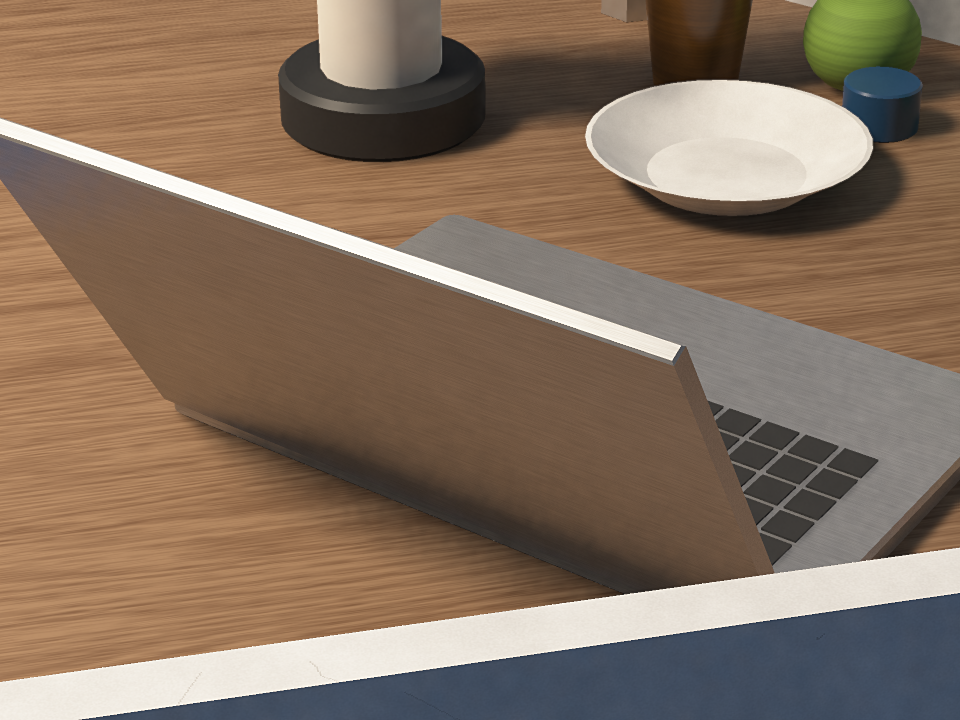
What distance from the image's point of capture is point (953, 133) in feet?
4.107

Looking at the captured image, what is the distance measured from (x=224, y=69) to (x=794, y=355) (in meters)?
0.477

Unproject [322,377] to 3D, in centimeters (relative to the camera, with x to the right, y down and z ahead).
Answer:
(-6.2, 0.7, 86.3)

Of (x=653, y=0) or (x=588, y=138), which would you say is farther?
(x=653, y=0)

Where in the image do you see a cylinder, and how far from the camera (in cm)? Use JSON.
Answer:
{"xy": [884, 102], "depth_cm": 122.8}

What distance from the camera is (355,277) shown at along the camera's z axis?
76.1 centimetres

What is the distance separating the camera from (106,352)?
3.444 ft

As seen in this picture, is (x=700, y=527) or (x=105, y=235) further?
(x=105, y=235)

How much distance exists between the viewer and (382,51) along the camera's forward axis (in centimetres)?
121.6

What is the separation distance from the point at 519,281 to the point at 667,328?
8.4 cm

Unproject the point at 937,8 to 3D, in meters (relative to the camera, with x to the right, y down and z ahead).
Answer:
(0.283, -0.217, 1.362)

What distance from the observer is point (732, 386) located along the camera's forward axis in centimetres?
99.4

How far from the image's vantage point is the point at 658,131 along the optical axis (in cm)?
123.6

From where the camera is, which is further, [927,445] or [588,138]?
[588,138]

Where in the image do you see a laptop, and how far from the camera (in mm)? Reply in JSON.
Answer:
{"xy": [505, 379], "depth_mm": 764}

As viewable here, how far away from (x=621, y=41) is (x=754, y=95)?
0.486ft

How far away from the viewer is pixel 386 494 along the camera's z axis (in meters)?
0.937

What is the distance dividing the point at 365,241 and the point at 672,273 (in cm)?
38.8

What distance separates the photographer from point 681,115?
124.7cm
